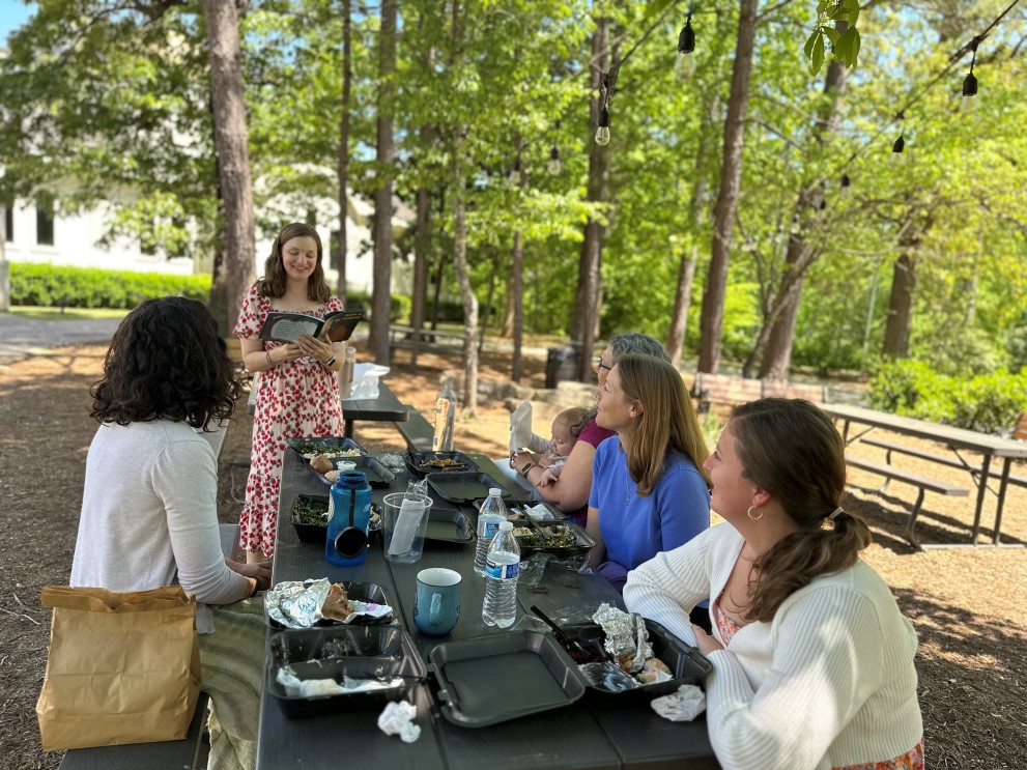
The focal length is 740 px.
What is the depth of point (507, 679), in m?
1.67
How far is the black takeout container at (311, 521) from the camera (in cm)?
245.6
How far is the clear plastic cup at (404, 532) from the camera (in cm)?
237.5
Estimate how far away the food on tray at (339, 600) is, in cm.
182.5
